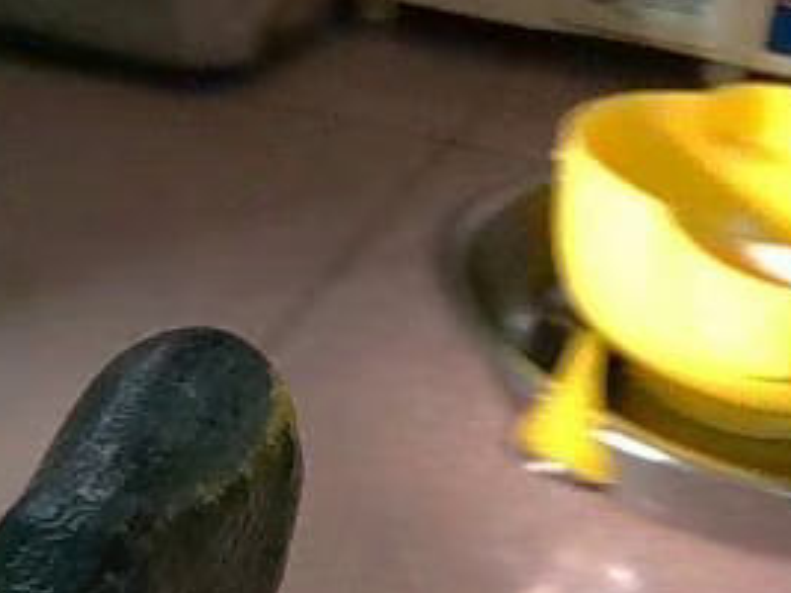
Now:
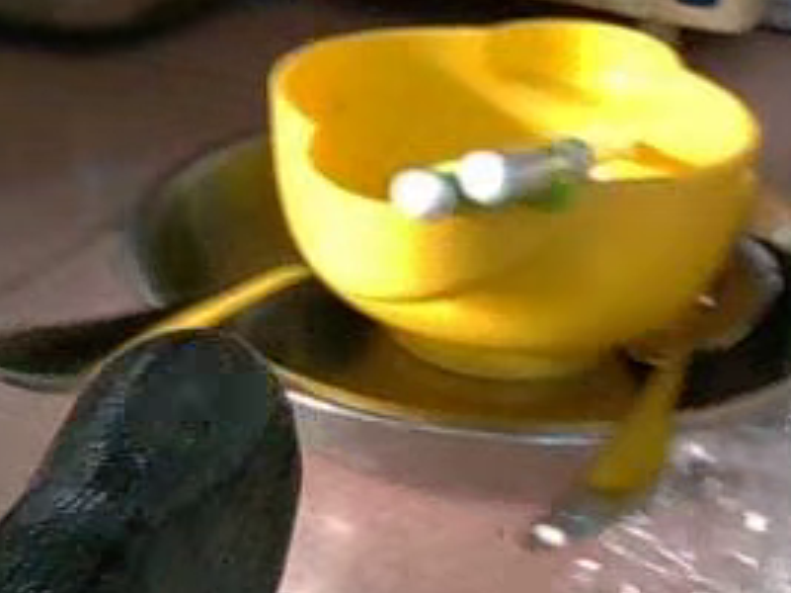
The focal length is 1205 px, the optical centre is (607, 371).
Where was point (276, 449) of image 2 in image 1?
on the gripper
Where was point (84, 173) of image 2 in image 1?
[271, 224]
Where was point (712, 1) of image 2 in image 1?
out of view
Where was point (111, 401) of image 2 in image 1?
on the gripper
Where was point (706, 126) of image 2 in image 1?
out of view
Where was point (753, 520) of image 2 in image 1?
out of view
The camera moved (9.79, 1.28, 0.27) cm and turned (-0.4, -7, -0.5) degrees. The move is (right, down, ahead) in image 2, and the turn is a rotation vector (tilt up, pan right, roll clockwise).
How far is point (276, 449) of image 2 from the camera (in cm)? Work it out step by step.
Match in image 1: it moves with the camera, so can't triangulate
Depth by eye: about 9.3 cm
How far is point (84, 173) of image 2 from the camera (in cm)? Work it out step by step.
Match in image 1: (271, 224)
Lens distortion: small
Corrected for the turn = (271, 224) rotated by (0.4, 7, 0.5) degrees = (426, 217)
Shift in x = 426 - 84 = 342 px
Pixels from centre = 426 - 607 = -181 px
Depth = (focal length * move right - pixels from centre * move ahead) / shift = (1205 * 9.79 - (-181) * 0.27) / 342 = (11796.95 - (-48.87)) / 342 = 11845.82 / 342 = 34.6 cm
